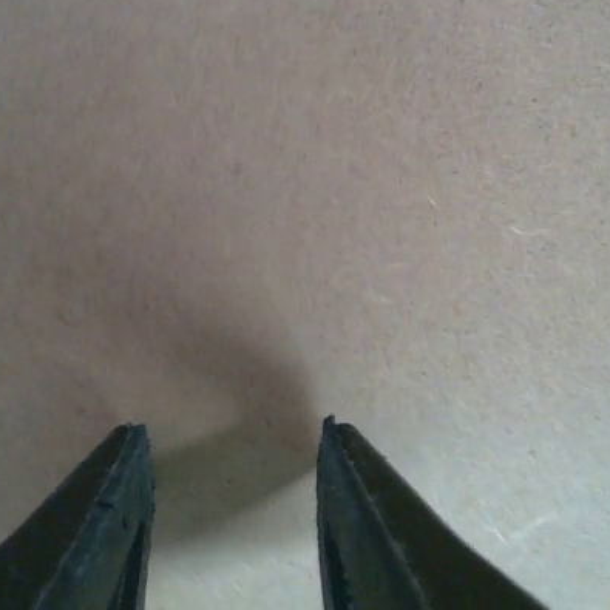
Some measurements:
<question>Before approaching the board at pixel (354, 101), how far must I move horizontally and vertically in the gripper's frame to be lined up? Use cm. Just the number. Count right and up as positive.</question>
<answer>+2.1, +4.9</answer>
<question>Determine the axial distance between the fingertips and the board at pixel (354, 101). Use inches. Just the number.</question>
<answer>1.5</answer>
